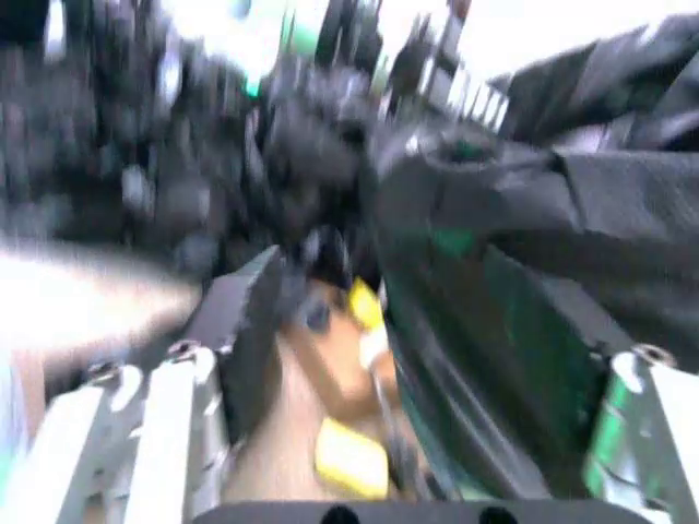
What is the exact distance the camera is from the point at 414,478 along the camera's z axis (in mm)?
559

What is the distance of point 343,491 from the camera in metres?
0.54

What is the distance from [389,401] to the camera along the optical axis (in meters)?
0.69
